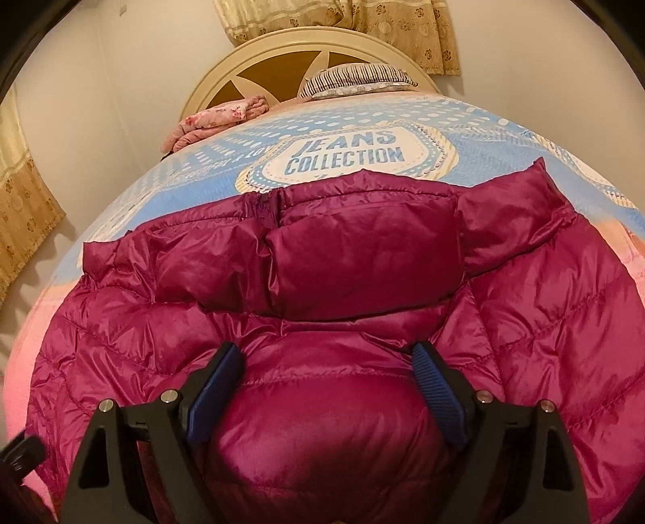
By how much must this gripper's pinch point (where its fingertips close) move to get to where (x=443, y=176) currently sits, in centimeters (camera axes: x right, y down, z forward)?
(13.1, -15.0, 11.2)

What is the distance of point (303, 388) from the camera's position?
91 mm

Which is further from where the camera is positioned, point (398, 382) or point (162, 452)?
point (398, 382)

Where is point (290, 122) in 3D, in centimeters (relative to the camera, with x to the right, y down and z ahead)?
(-10.5, -45.0, 61.9)

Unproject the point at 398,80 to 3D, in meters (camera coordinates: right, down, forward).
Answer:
(0.374, -1.014, 0.944)

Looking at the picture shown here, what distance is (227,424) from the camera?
7.6 cm

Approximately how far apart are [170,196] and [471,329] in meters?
0.52

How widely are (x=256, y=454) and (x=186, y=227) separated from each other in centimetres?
12.5

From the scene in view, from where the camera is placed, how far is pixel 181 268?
0.364ft

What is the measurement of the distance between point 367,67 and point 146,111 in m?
1.69

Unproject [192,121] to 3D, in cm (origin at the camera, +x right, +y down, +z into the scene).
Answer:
(-67.9, -78.4, 93.4)

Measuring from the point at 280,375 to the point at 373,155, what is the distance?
12.30 inches

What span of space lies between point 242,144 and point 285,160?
1.017 ft

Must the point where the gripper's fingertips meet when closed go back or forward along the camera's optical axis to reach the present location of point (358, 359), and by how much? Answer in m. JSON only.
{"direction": "back", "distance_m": 0.028}

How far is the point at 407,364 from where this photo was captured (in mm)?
100

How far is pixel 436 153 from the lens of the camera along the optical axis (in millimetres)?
287

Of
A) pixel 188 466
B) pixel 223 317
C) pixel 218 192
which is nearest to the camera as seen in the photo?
pixel 188 466

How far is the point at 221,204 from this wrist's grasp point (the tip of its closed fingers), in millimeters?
102

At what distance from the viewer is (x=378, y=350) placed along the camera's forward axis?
0.10 m

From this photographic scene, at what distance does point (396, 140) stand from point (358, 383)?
36.8cm

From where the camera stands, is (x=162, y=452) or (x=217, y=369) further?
(x=217, y=369)

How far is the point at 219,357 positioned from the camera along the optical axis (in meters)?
0.09

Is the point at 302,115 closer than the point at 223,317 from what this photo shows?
No

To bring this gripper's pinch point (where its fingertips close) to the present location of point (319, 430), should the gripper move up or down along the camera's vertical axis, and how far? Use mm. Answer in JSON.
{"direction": "down", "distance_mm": 19}

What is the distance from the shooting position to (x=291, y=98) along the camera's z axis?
1.29 metres

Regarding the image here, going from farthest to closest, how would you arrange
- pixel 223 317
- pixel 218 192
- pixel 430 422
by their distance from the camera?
pixel 218 192 > pixel 223 317 > pixel 430 422

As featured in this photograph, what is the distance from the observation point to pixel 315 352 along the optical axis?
101mm
